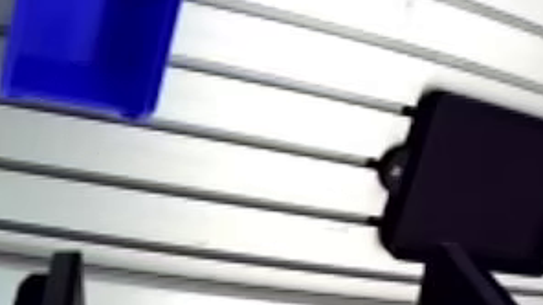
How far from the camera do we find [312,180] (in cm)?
57.8

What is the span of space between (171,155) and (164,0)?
0.137m

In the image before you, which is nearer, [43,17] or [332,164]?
[43,17]

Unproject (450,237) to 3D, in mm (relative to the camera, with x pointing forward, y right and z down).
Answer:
(631, 166, 76)

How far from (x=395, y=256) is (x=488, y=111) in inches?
5.95

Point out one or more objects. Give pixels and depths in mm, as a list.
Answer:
- flat black tray (485,180): 623 mm
- blue bin (72,48): 485 mm

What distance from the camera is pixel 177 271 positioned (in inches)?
22.38

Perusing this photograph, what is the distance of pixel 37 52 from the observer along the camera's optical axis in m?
0.478

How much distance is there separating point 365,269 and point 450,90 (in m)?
0.172

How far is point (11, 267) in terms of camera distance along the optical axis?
0.510 meters

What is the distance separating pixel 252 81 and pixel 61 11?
6.05 inches

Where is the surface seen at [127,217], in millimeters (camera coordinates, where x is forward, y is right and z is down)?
(541, -112, 51)

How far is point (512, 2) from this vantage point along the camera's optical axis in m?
0.580

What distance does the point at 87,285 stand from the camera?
1.761 feet

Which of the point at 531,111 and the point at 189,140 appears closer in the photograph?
the point at 189,140

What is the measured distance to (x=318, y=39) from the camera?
54.1 cm

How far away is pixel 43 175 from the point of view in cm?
51.1
